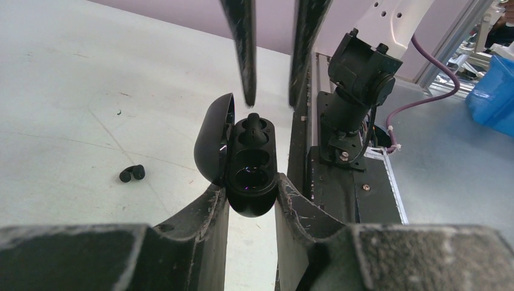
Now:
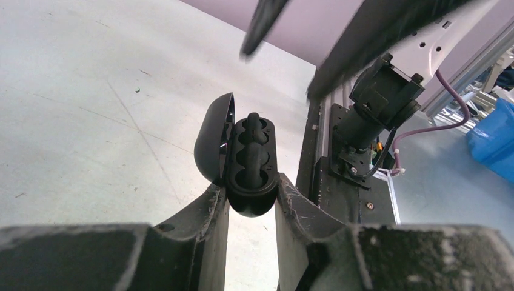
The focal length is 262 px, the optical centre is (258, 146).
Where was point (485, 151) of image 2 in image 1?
[487, 112]
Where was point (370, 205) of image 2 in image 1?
[366, 187]
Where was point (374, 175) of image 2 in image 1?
[368, 156]
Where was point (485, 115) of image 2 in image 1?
[483, 75]
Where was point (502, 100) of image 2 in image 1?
[497, 57]
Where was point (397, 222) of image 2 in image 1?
[398, 202]
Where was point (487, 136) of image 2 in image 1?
[488, 96]
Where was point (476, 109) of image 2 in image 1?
[474, 71]
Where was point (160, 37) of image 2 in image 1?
[137, 57]
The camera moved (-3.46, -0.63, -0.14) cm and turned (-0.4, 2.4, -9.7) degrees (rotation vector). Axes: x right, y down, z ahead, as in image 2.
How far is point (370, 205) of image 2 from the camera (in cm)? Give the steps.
Match in image 1: (366, 187)
Lens distortion: small
With the camera's turn undone = (366, 187) rotated by (0.4, -2.4, 9.7) degrees = (345, 201)
Parallax in x = 345 − 370 = -25 px
Pixels from centre = 345 − 258 = 87 px
Depth = (focal length × move right − pixels from centre × move ahead) / parallax = (262 × (-3.46) − 87 × (-0.14)) / (-25) = (-906.52 − (-12.18)) / (-25) = -894.34 / (-25) = 35.8 cm
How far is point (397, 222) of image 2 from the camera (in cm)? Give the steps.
Match in image 1: (398, 202)
Lens distortion: small
With the camera's turn undone = (398, 202) rotated by (0.4, -2.4, 9.7) degrees = (373, 220)
Parallax in x = 373 − 397 = -24 px
Pixels from centre = 373 − 258 = 115 px
Depth = (focal length × move right − pixels from centre × move ahead) / parallax = (262 × (-3.46) − 115 × (-0.14)) / (-24) = (-906.52 − (-16.1)) / (-24) = -890.42 / (-24) = 37.1 cm
